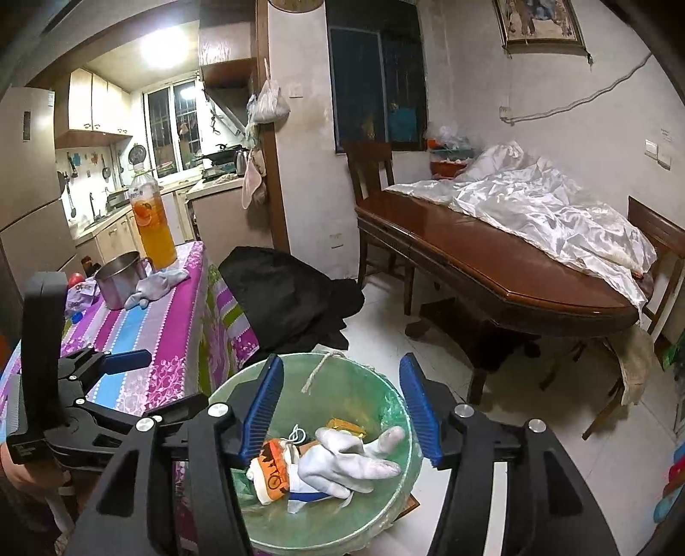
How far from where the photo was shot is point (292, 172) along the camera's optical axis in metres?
1.38

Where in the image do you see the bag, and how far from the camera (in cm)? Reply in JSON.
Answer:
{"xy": [272, 470], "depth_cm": 29.5}

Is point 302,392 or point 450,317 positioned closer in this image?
point 302,392

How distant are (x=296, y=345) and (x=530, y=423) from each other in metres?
1.31

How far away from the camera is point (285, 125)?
121.7 cm

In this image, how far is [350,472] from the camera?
8.32 inches

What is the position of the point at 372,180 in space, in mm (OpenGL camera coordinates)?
(193, 697, -1529)

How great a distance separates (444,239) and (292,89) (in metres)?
1.25

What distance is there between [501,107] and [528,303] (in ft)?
5.29

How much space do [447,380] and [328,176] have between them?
1299mm

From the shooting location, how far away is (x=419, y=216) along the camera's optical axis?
2.395 ft

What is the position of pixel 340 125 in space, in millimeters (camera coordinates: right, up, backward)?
(-7, 1018, -1371)

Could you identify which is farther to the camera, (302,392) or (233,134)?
(233,134)

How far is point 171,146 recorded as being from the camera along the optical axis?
255.2 cm

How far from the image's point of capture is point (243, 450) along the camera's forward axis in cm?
6.4

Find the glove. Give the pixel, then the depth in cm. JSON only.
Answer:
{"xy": [342, 462], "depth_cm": 22.0}

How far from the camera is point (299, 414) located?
1.198ft

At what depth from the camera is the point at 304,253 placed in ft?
5.49

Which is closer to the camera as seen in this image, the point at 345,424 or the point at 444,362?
the point at 345,424
